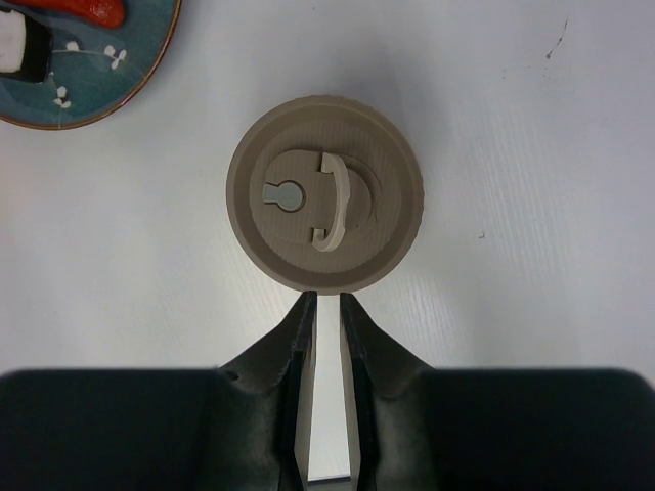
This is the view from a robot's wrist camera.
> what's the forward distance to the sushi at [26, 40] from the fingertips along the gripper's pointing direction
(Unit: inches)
7.5 in along the approach axis.
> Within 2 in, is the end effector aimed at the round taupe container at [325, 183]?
yes
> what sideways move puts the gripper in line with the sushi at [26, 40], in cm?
That's 19.7 cm to the left.
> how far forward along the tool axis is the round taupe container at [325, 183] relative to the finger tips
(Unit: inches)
It's 3.7 in.
